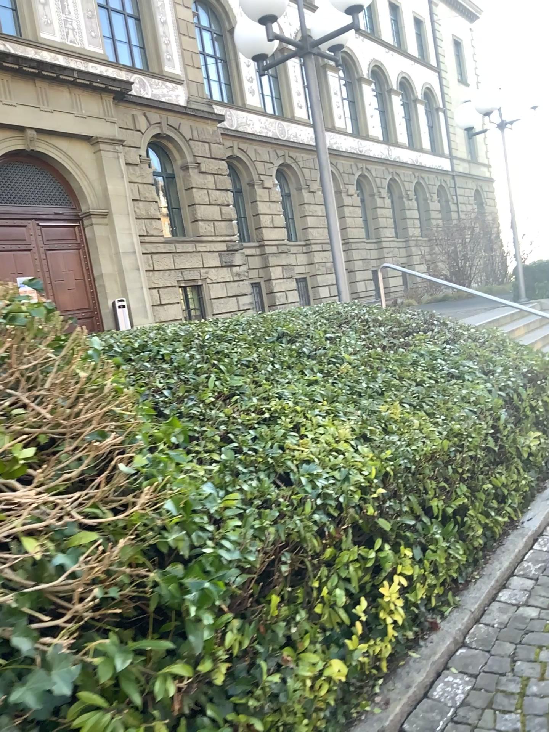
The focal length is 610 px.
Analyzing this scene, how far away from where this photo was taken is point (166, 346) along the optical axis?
314 cm

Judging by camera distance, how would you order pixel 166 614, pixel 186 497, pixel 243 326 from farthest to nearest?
pixel 243 326
pixel 166 614
pixel 186 497

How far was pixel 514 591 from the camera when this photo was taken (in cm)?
291

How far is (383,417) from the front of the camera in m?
3.08

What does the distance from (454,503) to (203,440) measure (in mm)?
1395

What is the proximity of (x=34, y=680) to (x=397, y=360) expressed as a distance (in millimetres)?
2932

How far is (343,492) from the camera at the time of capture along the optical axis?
2.38m

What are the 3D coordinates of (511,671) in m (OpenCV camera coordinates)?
(0.94, 1.24, 2.40)

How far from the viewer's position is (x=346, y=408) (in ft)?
9.92

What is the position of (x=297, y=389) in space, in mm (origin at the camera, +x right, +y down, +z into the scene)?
(121, 155, 3037)

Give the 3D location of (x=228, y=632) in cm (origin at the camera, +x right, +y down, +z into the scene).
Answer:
(-13, 83, 183)

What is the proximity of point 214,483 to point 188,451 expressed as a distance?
11.1 inches

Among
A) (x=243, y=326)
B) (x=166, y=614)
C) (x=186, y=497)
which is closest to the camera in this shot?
(x=186, y=497)

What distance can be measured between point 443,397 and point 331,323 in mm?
1059

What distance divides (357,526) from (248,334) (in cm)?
155

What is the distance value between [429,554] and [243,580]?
1172 millimetres

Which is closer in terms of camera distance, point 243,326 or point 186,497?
point 186,497

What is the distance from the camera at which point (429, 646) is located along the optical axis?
8.40ft

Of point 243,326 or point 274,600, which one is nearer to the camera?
point 274,600

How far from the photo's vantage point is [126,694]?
5.07ft

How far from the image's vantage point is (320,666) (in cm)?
204

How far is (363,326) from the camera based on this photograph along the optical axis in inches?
173
